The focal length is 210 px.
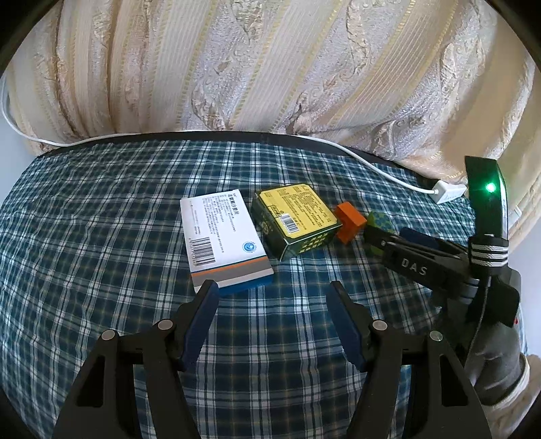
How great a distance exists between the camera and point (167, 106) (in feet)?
0.903

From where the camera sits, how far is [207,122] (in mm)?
326

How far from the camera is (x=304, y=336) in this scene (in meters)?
0.149

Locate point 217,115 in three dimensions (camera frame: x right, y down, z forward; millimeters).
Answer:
(-93, -196, 316)

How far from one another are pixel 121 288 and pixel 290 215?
16.9 centimetres

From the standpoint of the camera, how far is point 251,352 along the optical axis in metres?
0.135

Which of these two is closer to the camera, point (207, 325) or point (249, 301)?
point (207, 325)

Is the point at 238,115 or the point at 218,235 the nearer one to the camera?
the point at 218,235

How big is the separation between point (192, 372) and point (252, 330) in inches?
2.28

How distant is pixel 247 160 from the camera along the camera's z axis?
28.8 cm

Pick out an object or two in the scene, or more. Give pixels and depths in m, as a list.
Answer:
- white box [223,240]: 0.173 m

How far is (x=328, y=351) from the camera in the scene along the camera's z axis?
0.143 m

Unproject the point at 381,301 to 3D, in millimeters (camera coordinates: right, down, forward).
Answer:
(111, 74, 180)

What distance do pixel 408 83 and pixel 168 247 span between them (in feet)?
1.252

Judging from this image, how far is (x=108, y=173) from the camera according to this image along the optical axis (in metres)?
0.228

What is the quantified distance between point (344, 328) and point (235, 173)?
230 millimetres

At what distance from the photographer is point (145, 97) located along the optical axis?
0.826 ft

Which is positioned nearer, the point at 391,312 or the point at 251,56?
the point at 391,312
